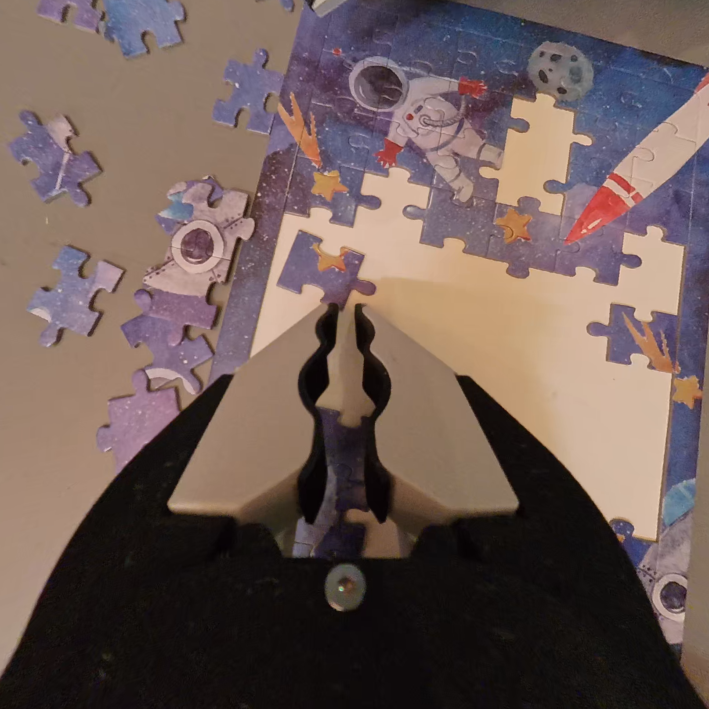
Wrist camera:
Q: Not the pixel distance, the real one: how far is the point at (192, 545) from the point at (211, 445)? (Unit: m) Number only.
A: 0.021
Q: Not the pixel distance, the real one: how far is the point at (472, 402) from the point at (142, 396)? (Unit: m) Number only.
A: 0.131
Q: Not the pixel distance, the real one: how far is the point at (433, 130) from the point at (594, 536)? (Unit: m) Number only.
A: 0.173
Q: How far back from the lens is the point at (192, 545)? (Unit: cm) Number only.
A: 5.9
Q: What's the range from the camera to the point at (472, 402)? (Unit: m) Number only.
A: 0.089
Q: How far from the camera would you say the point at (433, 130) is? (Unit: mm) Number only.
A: 166
